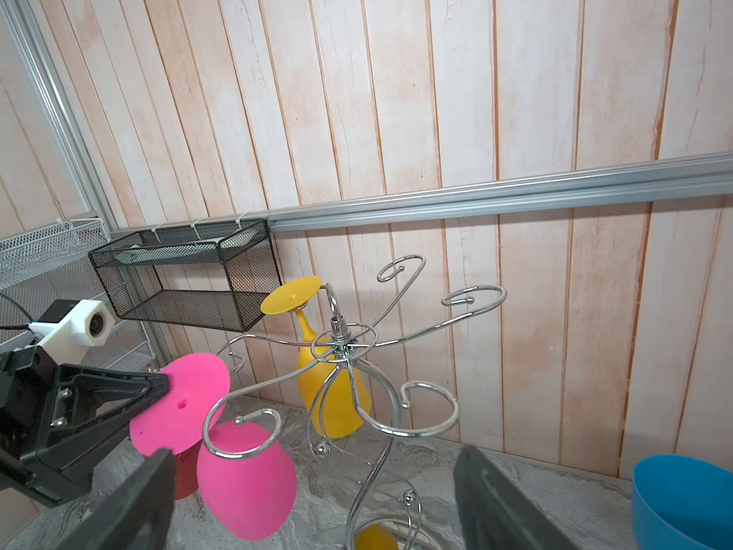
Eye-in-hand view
- depth of the surface at (182, 110)
(Unit: millimeters) No need to be exact.
- Around 540 mm
- depth of the surface at (629, 334)
(Unit: millimeters) No need to be exact.
- Around 461 mm
- depth of the surface at (578, 425)
(Unit: millimeters) No need to be exact.
- Around 523 mm
- depth of the surface at (597, 19)
(Unit: millimeters) No need to be exact.
- Around 361 mm
- depth of the surface at (123, 423)
(Unit: millimeters) No need to be exact.
- Around 213 mm
- depth of the surface at (72, 442)
(Unit: millimeters) No need to be exact.
- Around 192 mm
